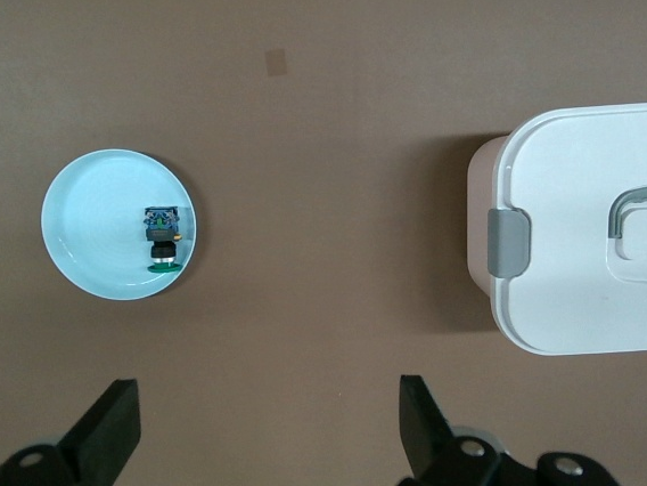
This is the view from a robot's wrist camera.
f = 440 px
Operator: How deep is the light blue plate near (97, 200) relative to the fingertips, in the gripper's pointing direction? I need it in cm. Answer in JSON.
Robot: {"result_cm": 37.8}
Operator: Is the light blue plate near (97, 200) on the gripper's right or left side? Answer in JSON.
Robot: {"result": "left"}
